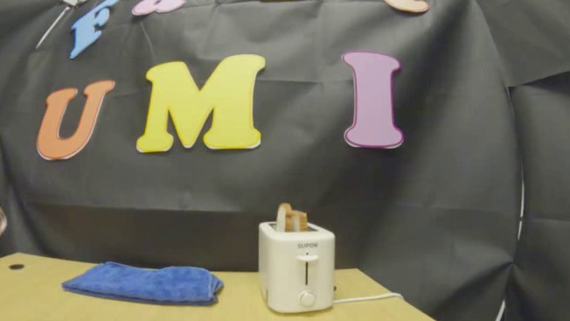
camera to the point at <225, 80> distance pls
In m, please. A rough figure will do. 0.79 m.
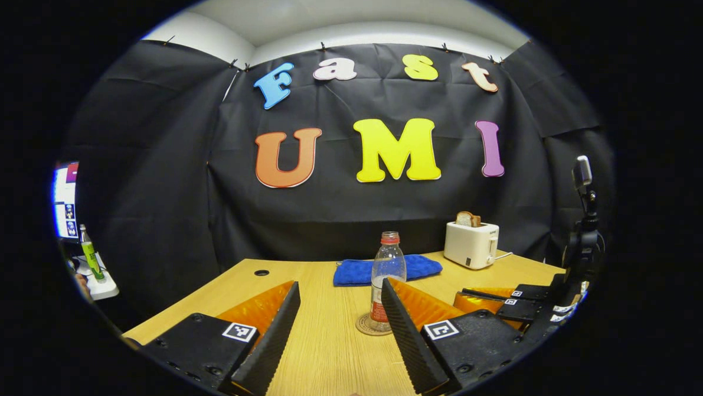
camera to the point at <471, 271> distance pls
In m, please. A rough figure will do. 0.44 m.
